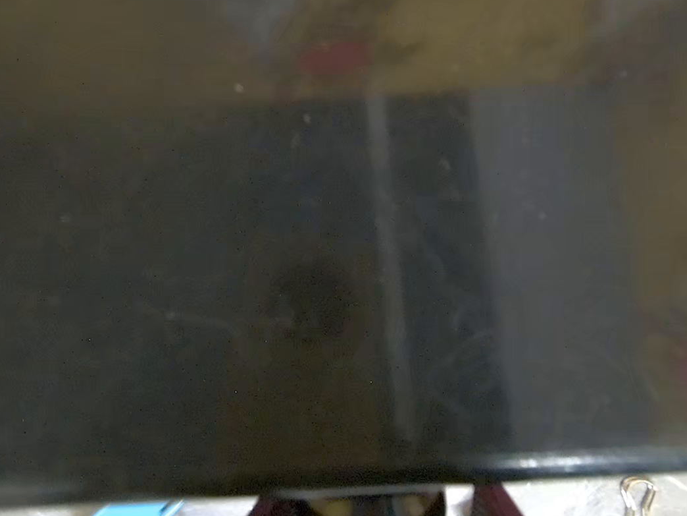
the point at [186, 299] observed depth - 6 cm
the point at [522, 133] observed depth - 7 cm
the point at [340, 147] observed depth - 7 cm
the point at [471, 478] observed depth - 6 cm
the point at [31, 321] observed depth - 6 cm
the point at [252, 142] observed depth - 7 cm
